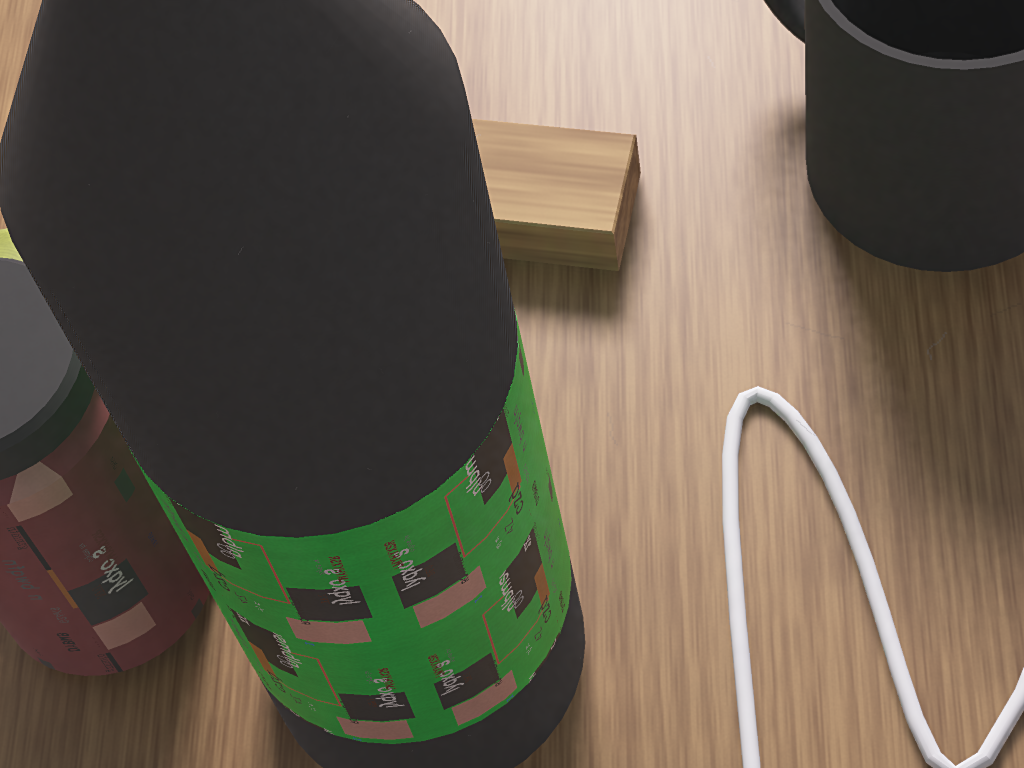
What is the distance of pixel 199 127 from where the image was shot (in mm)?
350

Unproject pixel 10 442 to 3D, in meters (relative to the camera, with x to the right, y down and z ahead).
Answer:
(-0.116, 0.013, 0.493)

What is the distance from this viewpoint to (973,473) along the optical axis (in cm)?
59.8

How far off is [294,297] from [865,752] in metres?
0.257

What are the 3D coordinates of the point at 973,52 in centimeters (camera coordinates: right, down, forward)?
(14.4, -10.3, 66.6)

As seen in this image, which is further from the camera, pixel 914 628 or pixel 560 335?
pixel 560 335

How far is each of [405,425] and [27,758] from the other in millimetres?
229

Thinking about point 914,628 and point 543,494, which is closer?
point 543,494

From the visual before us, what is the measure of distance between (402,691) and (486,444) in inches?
3.50

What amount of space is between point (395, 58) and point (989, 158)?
261 mm

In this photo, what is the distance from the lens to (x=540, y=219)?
2.082 feet

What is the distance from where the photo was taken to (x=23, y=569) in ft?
1.754

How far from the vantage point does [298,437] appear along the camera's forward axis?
15.83 inches

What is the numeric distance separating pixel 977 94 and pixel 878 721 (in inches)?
6.57

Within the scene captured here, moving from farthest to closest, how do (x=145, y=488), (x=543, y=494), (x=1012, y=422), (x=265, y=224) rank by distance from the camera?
(x=1012, y=422), (x=145, y=488), (x=543, y=494), (x=265, y=224)

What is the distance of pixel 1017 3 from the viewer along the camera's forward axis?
0.638 m

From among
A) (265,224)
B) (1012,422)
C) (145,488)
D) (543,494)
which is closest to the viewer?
(265,224)

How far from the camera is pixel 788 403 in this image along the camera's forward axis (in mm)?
612

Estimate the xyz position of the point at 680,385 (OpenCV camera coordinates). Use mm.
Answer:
(49, 0, 624)

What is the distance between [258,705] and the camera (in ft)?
1.929

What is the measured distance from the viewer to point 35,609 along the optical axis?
0.555m

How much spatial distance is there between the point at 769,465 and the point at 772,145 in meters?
0.113
